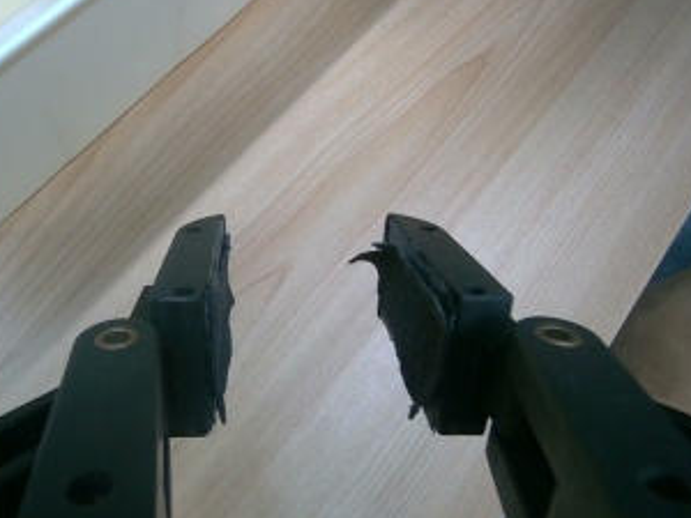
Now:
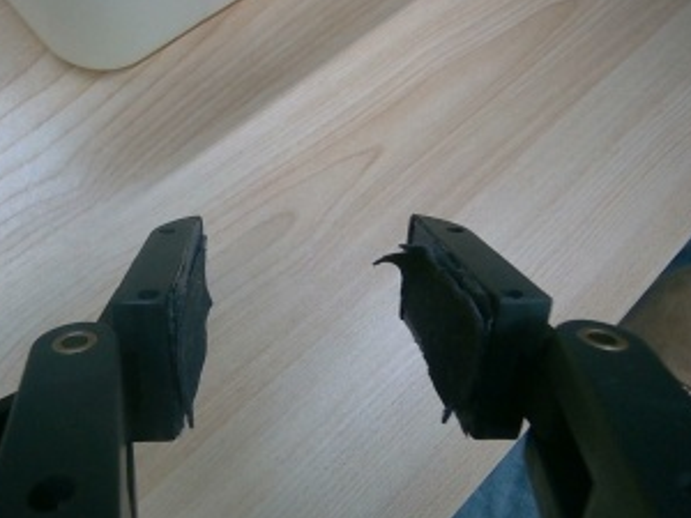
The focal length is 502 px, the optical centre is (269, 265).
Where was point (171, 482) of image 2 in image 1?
out of view
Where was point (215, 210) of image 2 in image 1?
hidden
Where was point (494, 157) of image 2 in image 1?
hidden
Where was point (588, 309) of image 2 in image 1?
hidden
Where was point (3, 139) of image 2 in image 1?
out of view
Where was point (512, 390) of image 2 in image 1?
on the gripper
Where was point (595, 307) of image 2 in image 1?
hidden
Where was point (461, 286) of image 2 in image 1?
on the gripper
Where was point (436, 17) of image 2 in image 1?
[334, 103]
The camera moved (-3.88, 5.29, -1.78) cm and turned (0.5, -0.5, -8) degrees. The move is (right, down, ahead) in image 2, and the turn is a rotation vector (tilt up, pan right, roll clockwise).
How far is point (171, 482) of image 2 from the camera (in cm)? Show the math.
Match in image 1: out of view, so can't triangulate
Depth ≈ 17.0 cm
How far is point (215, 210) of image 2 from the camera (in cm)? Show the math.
Match in image 1: hidden, so can't triangulate
Depth ≈ 19.3 cm
